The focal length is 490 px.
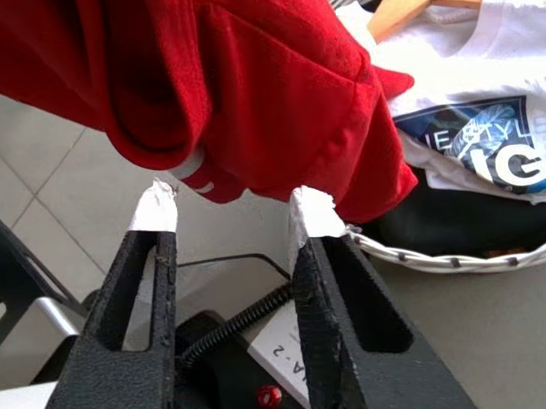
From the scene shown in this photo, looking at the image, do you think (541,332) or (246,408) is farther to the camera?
(541,332)

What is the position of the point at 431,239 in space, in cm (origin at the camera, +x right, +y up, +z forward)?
(15.1, -3.4, 51.2)

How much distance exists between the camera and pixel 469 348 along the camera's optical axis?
2.547 feet

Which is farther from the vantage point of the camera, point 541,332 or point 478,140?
point 541,332

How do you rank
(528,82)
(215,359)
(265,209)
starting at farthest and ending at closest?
(265,209), (215,359), (528,82)

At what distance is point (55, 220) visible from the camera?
1059mm

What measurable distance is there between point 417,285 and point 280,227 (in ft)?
0.791

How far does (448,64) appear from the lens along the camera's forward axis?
0.547 metres

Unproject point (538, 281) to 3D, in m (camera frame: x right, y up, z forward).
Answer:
(0.371, -0.111, 0.769)

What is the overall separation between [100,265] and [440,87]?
751mm

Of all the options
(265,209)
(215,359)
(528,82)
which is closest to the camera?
(528,82)

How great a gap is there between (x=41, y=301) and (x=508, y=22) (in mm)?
518

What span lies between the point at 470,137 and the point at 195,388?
428 mm

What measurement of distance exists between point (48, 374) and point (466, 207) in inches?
16.56

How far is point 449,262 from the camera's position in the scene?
18.85 inches

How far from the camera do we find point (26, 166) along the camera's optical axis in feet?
3.663

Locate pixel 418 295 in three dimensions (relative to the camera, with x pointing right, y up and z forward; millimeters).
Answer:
(220, -141, 810)

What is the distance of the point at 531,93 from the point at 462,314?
15.66 inches

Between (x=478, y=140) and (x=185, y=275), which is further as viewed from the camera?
(x=185, y=275)

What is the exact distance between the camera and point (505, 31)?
523mm

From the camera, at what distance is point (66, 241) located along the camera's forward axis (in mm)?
1039

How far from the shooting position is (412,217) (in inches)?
20.44

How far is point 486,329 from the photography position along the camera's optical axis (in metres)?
0.776
